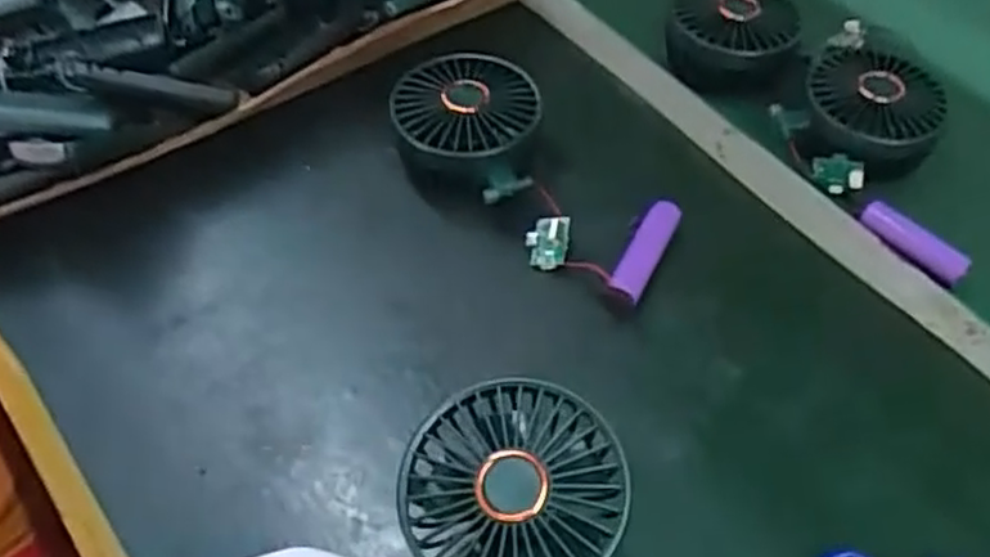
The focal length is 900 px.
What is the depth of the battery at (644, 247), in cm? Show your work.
Endpoints: (673, 202), (617, 300)
Real size ≈ 6.2 cm
Size in the image = √((673 - 617)² + (300 - 202)²) = 113 px
Distance = focal length × real size / size in the image = 900 × 6.2 / 113 = 49.4 cm
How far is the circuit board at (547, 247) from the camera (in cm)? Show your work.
Endpoints: (547, 216), (547, 272)
Real size ≈ 3.2 cm
Size in the image = 272 - 216 = 56 px
Distance = focal length × real size / size in the image = 900 × 3.2 / 56 = 51.4 cm
